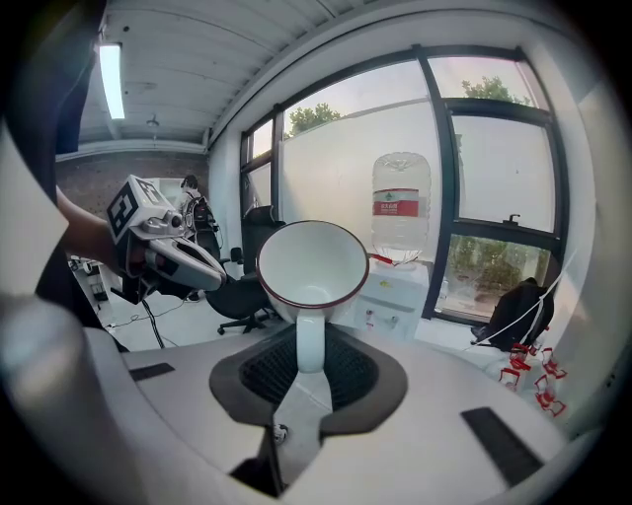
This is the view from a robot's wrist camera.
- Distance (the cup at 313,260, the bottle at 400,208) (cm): 51.6
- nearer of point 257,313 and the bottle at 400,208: bottle at 400,208
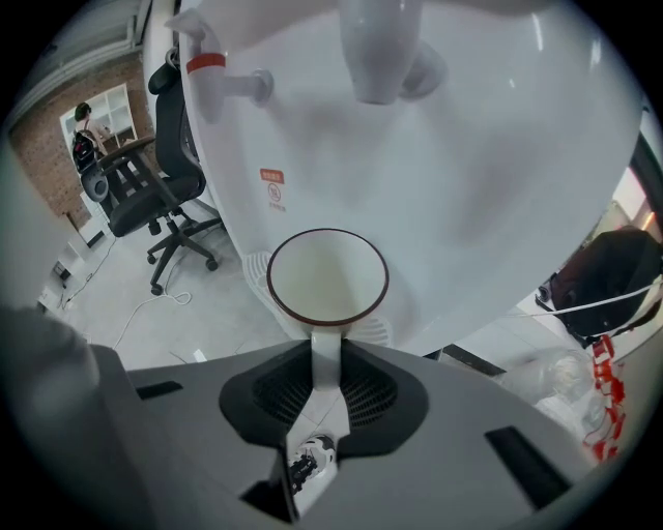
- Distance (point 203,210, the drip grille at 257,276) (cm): 140.0
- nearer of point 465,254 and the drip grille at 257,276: point 465,254
